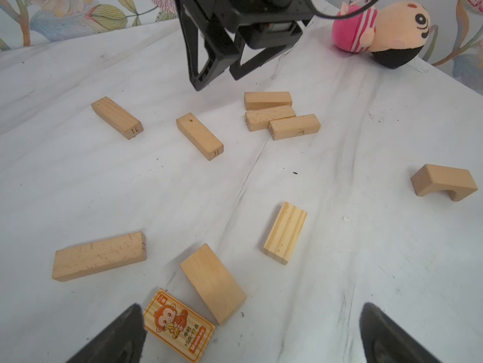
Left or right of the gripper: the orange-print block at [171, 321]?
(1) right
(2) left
2
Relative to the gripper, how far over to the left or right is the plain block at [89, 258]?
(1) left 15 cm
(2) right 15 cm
1
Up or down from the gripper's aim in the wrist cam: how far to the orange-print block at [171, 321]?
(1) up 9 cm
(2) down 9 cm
2
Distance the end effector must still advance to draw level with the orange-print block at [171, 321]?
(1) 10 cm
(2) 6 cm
2
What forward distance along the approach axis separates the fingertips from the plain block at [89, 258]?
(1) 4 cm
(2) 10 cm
2
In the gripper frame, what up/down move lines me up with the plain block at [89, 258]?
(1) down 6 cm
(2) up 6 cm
1
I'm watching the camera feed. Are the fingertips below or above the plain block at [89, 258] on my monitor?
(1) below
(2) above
1
